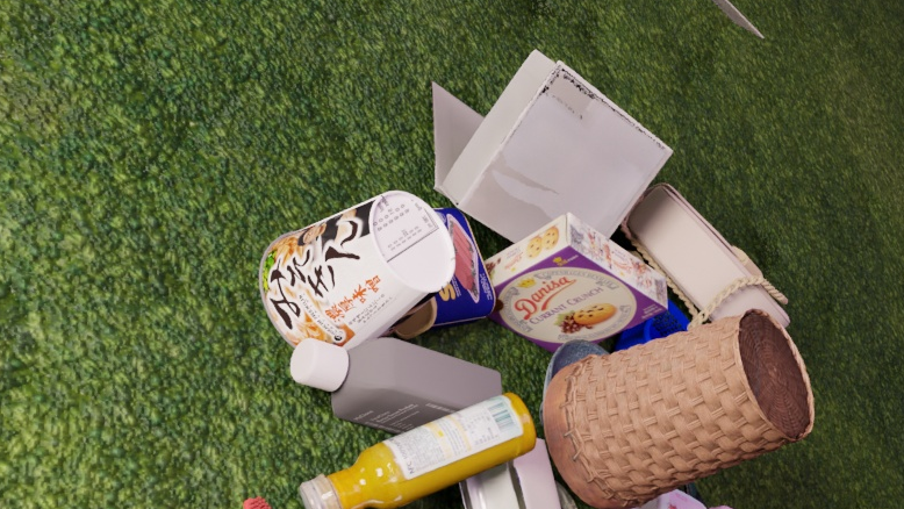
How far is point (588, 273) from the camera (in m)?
1.029
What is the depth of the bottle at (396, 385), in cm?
87.8
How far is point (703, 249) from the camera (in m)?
1.201
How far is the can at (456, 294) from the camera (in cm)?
97.7
